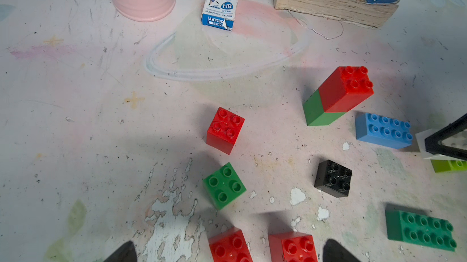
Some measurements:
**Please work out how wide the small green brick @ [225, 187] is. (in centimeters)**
About 3.3 centimeters.

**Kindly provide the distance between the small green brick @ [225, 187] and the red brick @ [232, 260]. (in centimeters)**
About 5.8 centimeters.

